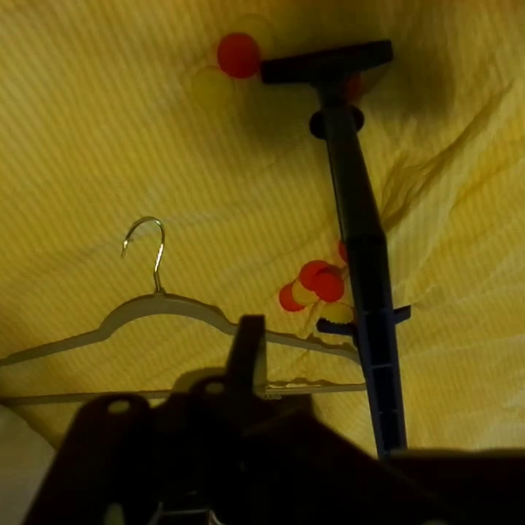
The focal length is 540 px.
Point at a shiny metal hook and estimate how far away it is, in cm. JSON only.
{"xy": [156, 268], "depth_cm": 48.5}
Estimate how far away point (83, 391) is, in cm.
56.8
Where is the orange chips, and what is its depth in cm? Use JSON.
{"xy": [238, 56], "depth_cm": 39.1}
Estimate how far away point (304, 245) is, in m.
0.50
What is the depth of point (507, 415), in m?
0.67
